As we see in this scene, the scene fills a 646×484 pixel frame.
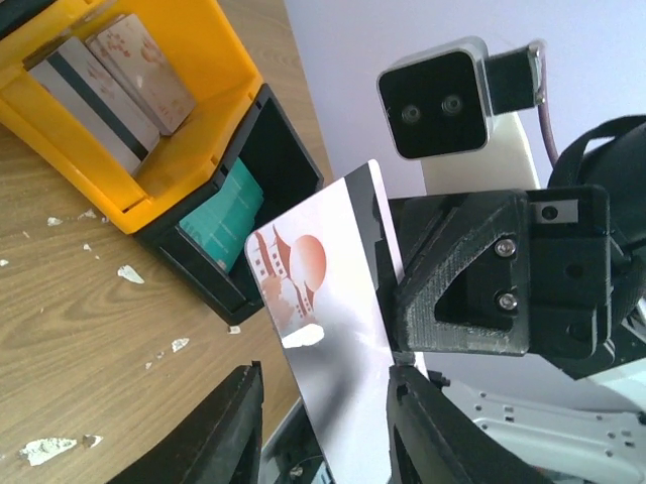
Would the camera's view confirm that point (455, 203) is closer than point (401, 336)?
No

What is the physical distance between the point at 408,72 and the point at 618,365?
0.238 m

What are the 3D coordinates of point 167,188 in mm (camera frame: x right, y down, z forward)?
(-103, -39, 264)

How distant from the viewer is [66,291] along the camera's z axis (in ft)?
0.820

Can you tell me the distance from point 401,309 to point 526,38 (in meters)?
0.578

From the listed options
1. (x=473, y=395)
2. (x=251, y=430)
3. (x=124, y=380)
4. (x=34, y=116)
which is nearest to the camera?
(x=251, y=430)

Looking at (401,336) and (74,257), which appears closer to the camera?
(401,336)

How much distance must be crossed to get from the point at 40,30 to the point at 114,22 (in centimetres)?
13.2

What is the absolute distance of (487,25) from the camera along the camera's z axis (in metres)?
0.547

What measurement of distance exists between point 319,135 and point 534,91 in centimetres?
50.3

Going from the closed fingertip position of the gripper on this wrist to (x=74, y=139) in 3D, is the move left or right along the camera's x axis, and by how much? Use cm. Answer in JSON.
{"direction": "left", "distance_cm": 14.4}

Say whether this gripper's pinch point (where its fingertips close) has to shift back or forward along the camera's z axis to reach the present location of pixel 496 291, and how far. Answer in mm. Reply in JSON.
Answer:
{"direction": "forward", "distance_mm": 56}

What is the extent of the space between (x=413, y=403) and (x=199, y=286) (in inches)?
10.30

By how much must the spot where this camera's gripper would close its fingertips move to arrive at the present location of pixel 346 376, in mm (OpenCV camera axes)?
(6, -2, 3)

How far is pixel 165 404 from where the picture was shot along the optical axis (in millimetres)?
301

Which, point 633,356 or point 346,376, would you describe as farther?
point 633,356

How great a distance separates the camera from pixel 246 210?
414 mm

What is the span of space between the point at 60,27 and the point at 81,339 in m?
0.181

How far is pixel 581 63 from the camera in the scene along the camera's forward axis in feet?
1.697

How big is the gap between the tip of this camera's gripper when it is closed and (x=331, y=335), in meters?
0.013

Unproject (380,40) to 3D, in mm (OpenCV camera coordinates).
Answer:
(90, -317, 607)

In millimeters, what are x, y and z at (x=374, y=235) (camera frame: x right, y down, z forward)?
(14, -3, 105)

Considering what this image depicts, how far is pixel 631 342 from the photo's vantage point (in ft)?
0.800

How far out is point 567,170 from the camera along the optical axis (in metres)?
0.216

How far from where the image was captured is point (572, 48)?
517 mm

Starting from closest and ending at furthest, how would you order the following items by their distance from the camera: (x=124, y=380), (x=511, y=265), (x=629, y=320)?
(x=511, y=265), (x=629, y=320), (x=124, y=380)

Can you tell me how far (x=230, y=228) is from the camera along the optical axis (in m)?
0.386
